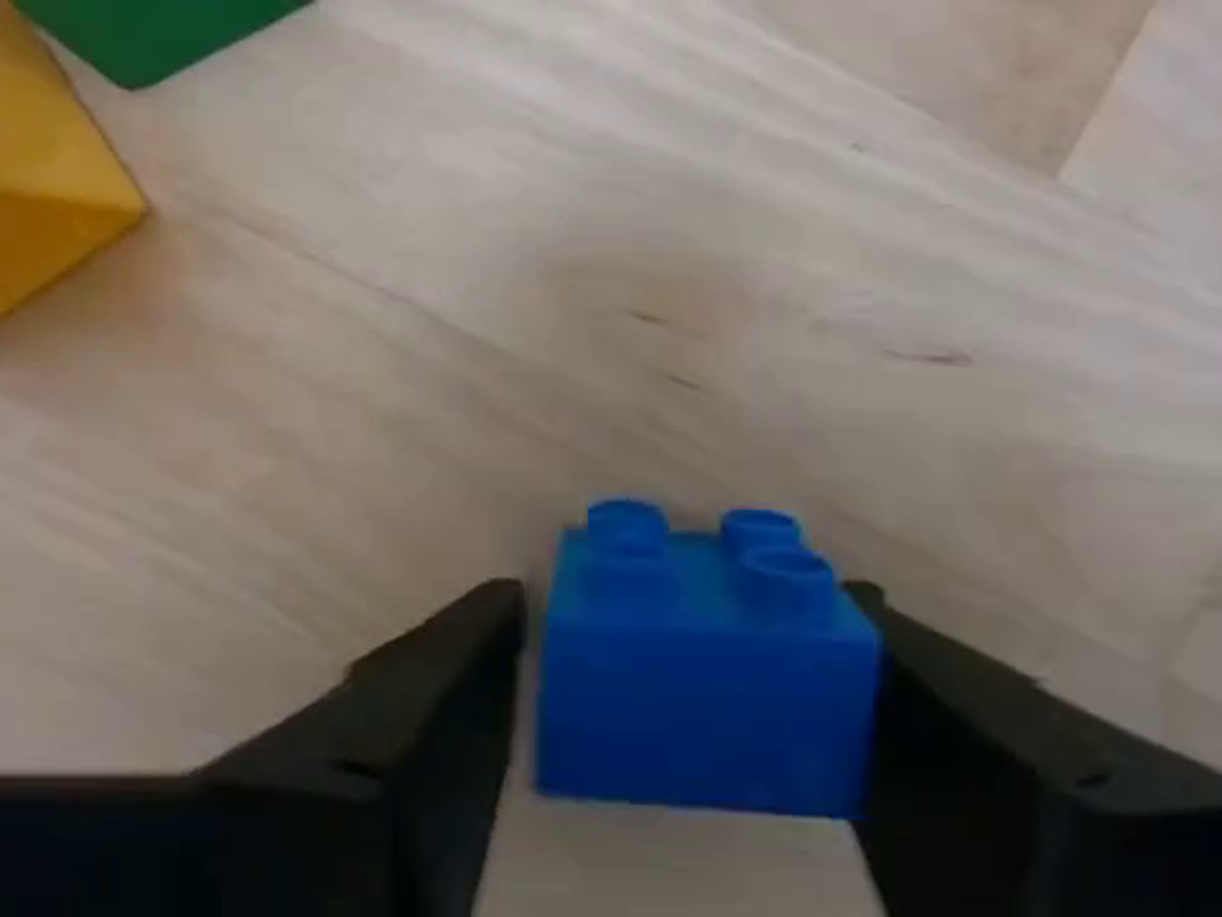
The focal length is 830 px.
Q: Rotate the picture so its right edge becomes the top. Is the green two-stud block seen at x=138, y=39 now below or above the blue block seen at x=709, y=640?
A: Below.
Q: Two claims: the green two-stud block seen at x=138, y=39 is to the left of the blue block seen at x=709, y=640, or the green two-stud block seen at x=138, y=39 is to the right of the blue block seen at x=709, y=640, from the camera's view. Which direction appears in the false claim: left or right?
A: Right.
